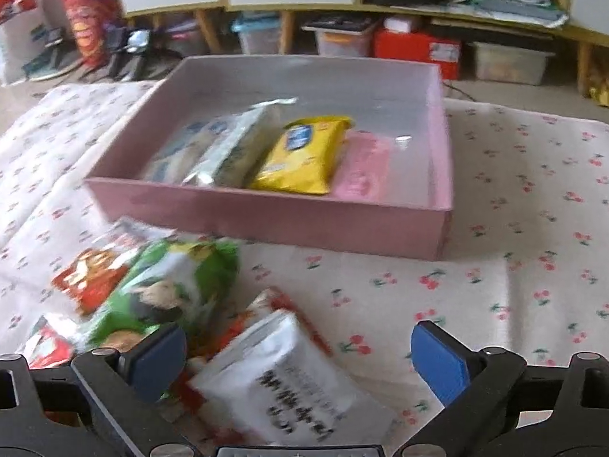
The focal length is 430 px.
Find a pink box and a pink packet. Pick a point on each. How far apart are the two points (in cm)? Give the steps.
Pink box: at (392, 99), depth ≈ 39.5 cm
Pink packet: at (360, 177), depth ≈ 28.4 cm
Offset across the image ≈ 10.1 cm
Depth offset = 39.5 - 28.4 = 11.1 cm
Total distance = sqrt(offset across the image^2 + depth offset^2) = sqrt(10.1^2 + 11.1^2) = 15.0 cm
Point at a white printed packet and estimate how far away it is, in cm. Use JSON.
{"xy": [284, 393], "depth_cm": 18.4}
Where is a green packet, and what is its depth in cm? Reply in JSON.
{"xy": [178, 281], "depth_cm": 21.3}
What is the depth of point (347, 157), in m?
0.301
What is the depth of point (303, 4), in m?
1.040
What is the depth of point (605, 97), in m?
0.916
